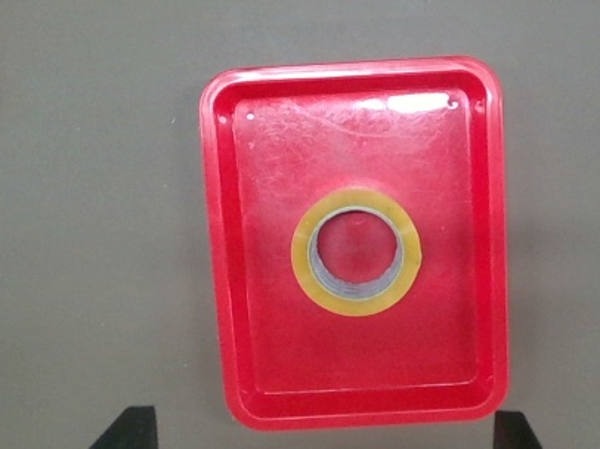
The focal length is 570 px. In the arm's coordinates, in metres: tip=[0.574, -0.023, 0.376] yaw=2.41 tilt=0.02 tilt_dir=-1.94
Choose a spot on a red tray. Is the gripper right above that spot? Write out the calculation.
Red tray: pixel (223, 303)
Spot straight below the gripper: (357, 242)
Offset right in the picture ≈ -0.121 m
Offset up in the picture ≈ -0.051 m
Picture right, in the arm's axes = (cos(yaw), sin(yaw)) = (cos(2.41), sin(2.41)) = (-0.744, 0.668)
Picture up, in the arm's axes = (-sin(yaw), cos(yaw)) = (-0.668, -0.744)
Move = offset right * picture right + offset up * picture up = -0.121 * (-0.744, 0.668) + (-0.051) * (-0.668, -0.744) = (0.124, -0.043) m
New position = tip + move = (0.574, -0.023) + (0.124, -0.043) = (0.698, -0.066) m
Length of the move = sqrt(0.124^2 + (-0.043)^2) = 0.131 m
Lined up (within 0.02 m)? 0.131 >= 0.02, so no
